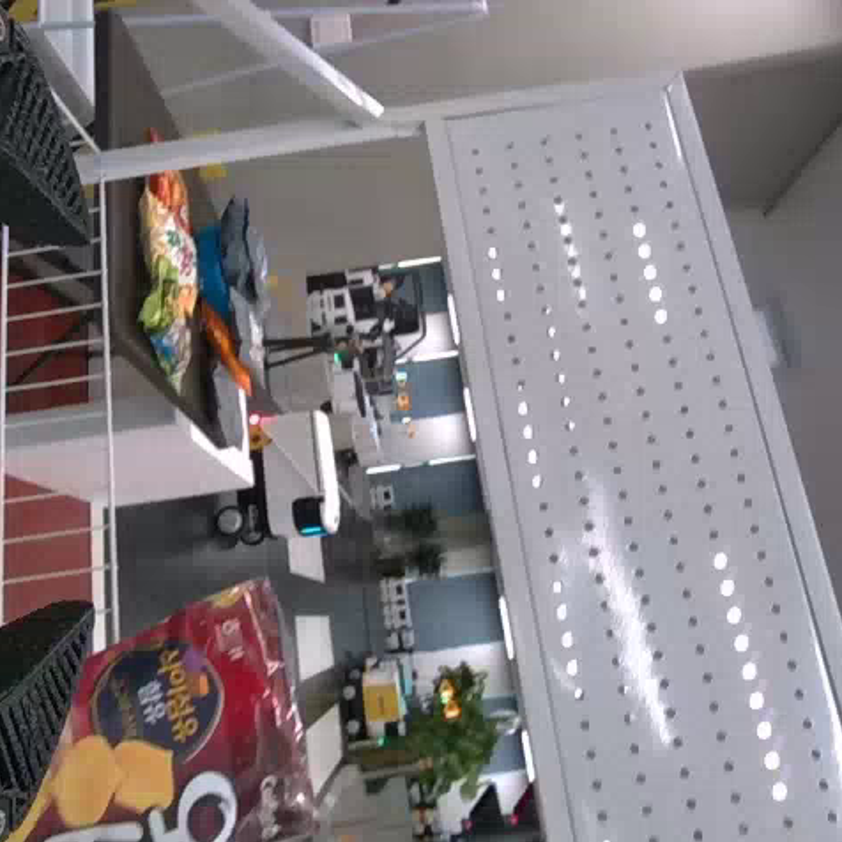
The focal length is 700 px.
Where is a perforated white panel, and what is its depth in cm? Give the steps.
Location: (628, 478)
Opposite edges: (490, 514), (795, 457)
Span in pixels = √((795 - 490)² + (514 - 457)²) = 310 px
Physical span ≈ 19.0 cm
Distance from the camera = focal length · physical span / span in pixels = 700 · 19.0 / 310 = 42.9 cm
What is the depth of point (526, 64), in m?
2.08
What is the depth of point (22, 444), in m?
1.75
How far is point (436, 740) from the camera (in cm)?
629.1
